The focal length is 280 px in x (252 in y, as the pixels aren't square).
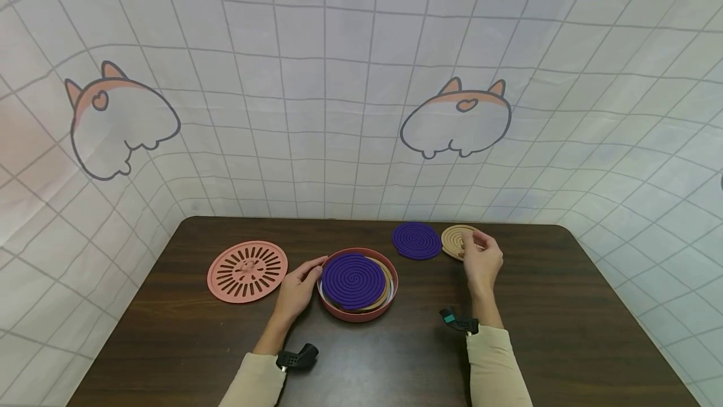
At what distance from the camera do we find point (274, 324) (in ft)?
1.537

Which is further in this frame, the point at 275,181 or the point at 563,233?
the point at 563,233

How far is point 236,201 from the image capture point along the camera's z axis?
692mm

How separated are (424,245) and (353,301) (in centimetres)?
24.4

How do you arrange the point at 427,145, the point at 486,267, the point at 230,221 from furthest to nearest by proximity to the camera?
the point at 230,221
the point at 427,145
the point at 486,267

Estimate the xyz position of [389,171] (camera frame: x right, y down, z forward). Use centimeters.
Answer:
(5.9, -7.9, 61.0)

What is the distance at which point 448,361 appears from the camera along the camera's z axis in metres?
0.493

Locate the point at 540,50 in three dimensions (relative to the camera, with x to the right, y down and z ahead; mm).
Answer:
(274, -261, 431)

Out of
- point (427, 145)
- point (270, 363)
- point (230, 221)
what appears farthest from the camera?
point (230, 221)

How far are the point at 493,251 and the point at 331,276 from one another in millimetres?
311

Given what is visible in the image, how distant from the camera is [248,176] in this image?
623mm

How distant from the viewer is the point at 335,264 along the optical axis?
1.859 ft

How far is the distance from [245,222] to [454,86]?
58.8 cm

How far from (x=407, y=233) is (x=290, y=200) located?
11.88 inches

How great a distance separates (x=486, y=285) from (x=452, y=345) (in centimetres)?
14.1

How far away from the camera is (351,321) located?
53.8cm

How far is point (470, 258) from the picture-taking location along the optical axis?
0.521 meters

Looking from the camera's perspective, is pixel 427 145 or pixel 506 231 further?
pixel 506 231

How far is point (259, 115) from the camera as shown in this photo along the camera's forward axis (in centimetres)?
50.6

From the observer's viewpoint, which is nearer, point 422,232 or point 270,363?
point 270,363

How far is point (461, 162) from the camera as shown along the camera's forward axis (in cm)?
60.0

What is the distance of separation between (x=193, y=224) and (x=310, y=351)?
460mm

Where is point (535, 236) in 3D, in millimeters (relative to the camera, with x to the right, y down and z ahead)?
(461, 97, 751)
